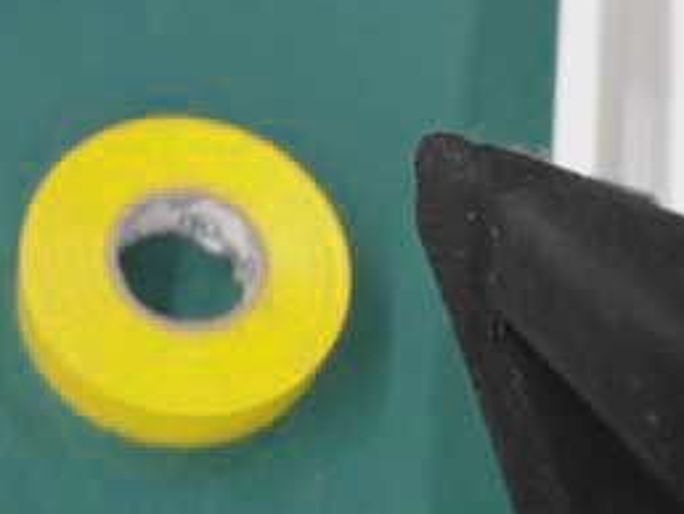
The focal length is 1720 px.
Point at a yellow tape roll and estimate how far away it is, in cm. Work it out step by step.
Position in the image: (168, 382)
Edges: (19, 282), (348, 282)
Apparent size = 348 − 19 = 329 px
Actual size ≈ 7.1 cm
Distance from the camera = focal length × actual size / apparent size = 1720 × 7.1 / 329 = 37.1 cm
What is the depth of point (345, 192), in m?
0.403
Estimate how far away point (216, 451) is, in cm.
36.5
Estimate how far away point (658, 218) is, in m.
0.119
